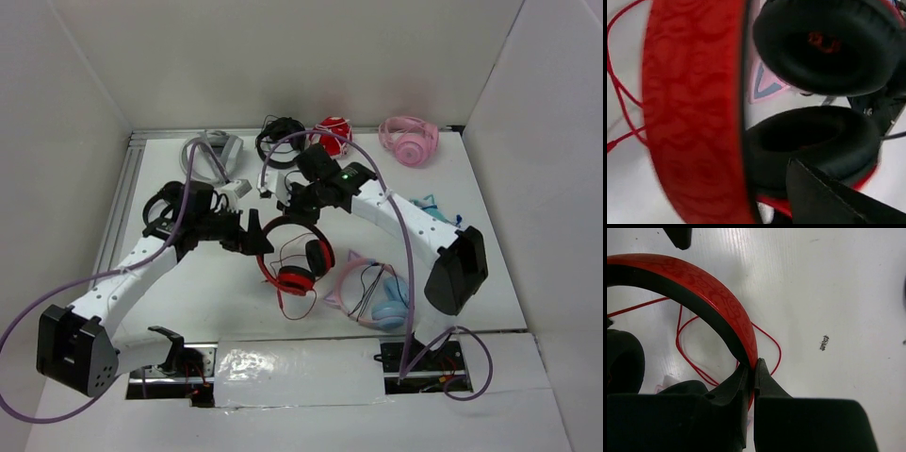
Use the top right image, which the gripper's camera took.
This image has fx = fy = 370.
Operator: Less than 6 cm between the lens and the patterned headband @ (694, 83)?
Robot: No
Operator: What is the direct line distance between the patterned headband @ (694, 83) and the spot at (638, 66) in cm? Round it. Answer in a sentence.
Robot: It's about 20 cm.
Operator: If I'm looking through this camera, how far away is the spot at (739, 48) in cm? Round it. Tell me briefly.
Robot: About 11 cm from the camera.
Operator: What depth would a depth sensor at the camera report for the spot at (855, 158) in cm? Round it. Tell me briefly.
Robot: Looks like 20 cm.
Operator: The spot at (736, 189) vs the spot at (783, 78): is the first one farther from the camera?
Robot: No
